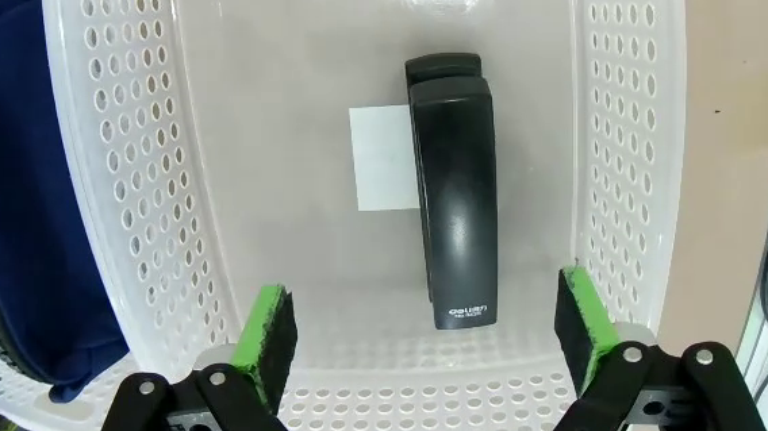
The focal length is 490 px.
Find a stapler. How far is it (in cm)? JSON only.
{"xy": [452, 207], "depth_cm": 18.4}
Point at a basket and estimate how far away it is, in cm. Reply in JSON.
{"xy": [621, 70], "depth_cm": 18.2}
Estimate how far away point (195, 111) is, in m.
0.23
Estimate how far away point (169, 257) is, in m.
0.20
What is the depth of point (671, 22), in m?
0.14
